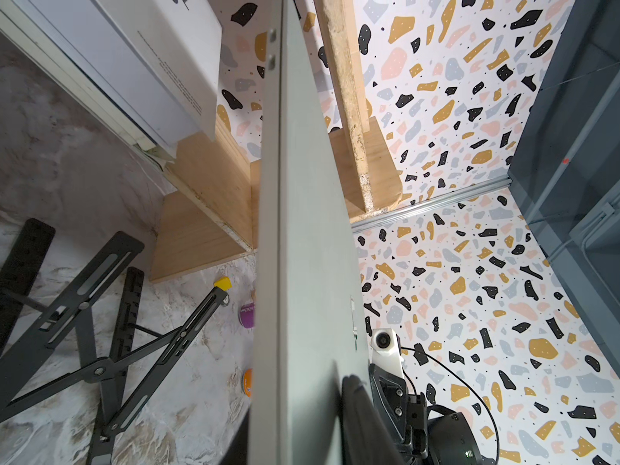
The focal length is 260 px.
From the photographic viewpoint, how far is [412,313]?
83.4 cm

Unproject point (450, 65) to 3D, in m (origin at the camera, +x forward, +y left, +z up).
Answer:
(0.587, -0.314, 0.347)

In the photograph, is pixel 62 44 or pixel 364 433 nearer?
pixel 364 433

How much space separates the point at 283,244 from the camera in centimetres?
6.6

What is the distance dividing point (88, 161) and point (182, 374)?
0.378 m

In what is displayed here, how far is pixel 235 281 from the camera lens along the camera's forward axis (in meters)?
0.750

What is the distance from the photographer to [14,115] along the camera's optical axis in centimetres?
35.2

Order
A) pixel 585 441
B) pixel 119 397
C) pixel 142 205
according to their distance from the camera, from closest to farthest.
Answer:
1. pixel 119 397
2. pixel 142 205
3. pixel 585 441

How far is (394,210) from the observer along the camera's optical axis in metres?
0.967

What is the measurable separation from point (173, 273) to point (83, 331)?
0.203 metres

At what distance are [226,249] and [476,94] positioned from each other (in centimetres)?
68.2

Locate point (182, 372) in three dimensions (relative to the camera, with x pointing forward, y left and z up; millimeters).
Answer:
(493, 240, -250)

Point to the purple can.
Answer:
(248, 315)

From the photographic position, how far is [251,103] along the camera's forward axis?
60.0 cm

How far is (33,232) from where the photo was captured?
0.330 meters

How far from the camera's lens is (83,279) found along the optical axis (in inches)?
9.43

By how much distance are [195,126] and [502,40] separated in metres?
0.672

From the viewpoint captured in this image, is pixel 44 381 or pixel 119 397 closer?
pixel 44 381
